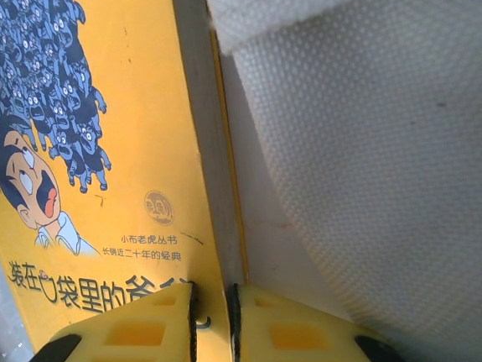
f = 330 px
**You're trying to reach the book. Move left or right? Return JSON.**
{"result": "left"}

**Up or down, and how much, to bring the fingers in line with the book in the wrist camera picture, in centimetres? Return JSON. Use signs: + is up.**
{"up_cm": 4.8}

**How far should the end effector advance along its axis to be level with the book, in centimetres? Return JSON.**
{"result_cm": 1.8}

